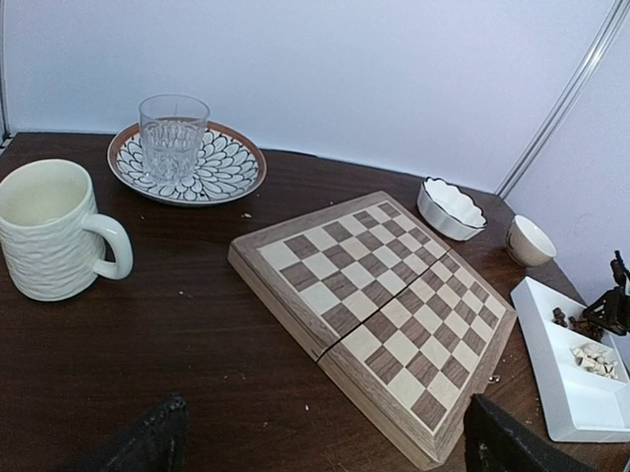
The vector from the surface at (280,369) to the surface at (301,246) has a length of 136mm.
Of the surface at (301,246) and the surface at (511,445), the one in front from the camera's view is the surface at (511,445).
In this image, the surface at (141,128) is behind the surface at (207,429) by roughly 100mm.
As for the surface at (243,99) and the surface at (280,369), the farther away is the surface at (243,99).
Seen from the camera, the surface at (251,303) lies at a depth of 309mm.
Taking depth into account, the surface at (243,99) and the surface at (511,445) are 541mm apart.
